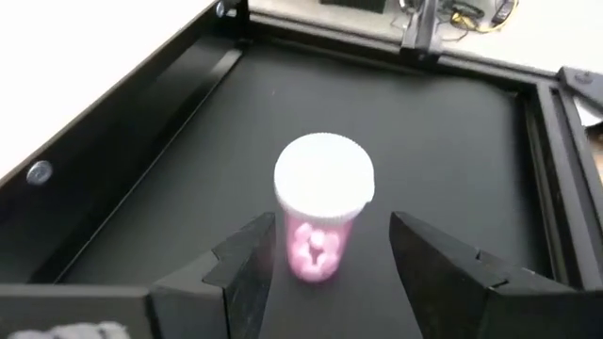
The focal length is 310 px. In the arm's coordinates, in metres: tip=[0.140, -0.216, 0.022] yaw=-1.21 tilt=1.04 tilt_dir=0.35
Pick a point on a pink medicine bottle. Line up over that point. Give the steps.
Pink medicine bottle: at (322, 218)
Going straight down, the gripper lands at: (332, 222)
Gap right in the picture ≈ -0.006 m
Gap up in the picture ≈ -0.014 m
Picture right, in the arm's axes = (cos(yaw), sin(yaw)) = (cos(-1.21), sin(-1.21)) = (0.353, -0.936)
Picture up, in the arm's axes = (-sin(yaw), cos(yaw)) = (0.936, 0.353)
Move = gap right × picture right + gap up × picture up = -0.006 × (0.353, -0.936) + (-0.014) × (0.936, 0.353) = (-0.015, 0.001) m
Target = tip + move = (0.140, -0.216) + (-0.015, 0.001) = (0.125, -0.215) m
Length of the move = √((-0.015)² + 0.001²) = 0.015 m
Lined up before the move (within 0.02 m)? 0.015 < 0.02, so yes
